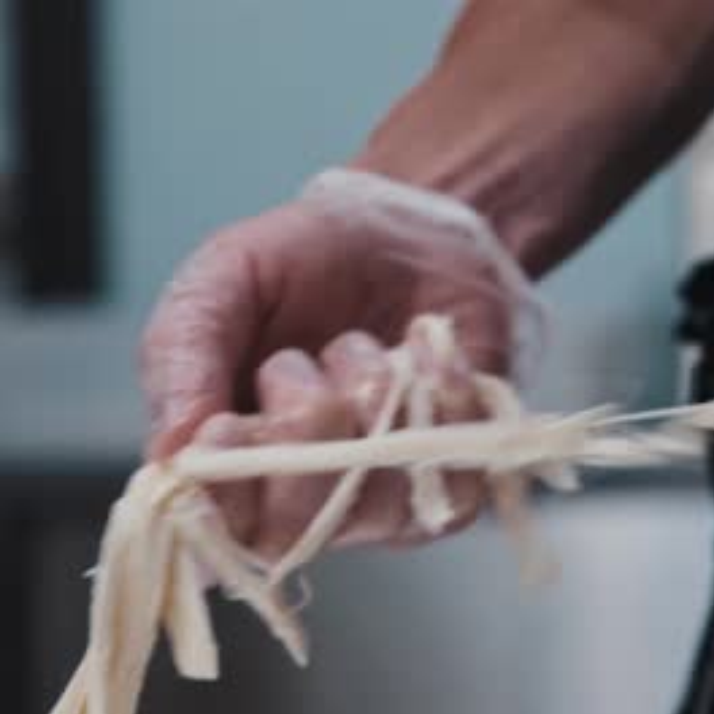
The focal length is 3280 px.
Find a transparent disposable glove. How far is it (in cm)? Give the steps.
Pixel: (325, 342)
Edges: (152, 458), (480, 217)
Apparent size = √((480 - 152)² + (458 - 217)²) = 407 px
Real size ≈ 13.0 cm
Distance = focal length · real size / apparent size = 3280 · 13.0 / 407 = 104.8 cm
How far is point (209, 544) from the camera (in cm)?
91.8
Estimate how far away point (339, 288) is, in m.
1.08
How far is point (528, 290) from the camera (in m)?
1.13
